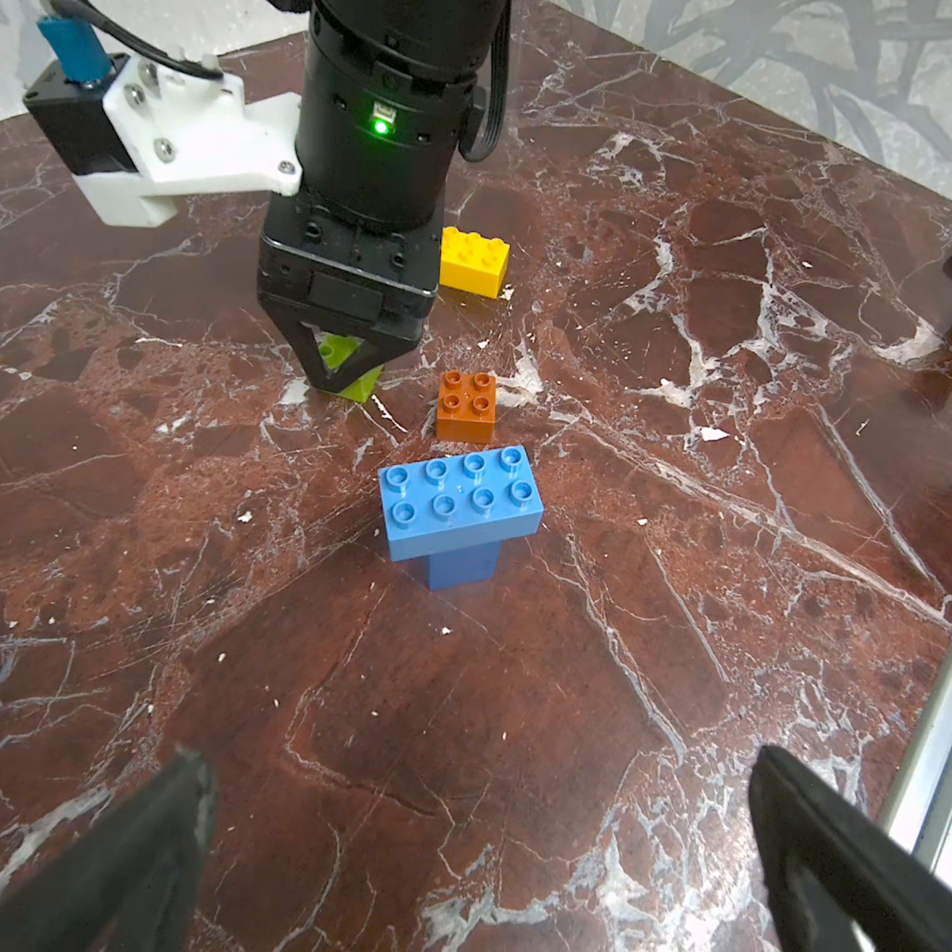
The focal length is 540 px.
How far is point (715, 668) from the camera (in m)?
0.249
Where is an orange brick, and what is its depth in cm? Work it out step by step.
Position in the image: (465, 401)
Edges: (437, 404), (495, 409)
Apparent size = √((495 − 437)² + (409 − 404)²) = 58 px
True size ≈ 3.1 cm
Depth = focal length × true size ÷ apparent size = 540 × 3.1 ÷ 58 = 28.9 cm
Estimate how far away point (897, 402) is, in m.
0.347
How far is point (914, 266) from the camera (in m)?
0.428
